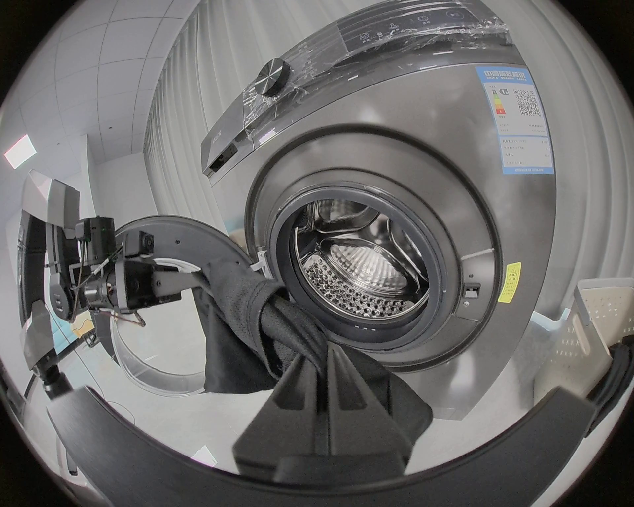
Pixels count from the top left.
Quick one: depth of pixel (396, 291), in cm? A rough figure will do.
57
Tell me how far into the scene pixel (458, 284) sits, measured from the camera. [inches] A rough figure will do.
7
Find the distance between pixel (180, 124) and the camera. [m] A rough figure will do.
1.07
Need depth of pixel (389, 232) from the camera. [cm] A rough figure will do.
49
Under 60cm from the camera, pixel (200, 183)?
no
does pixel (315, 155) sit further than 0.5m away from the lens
no
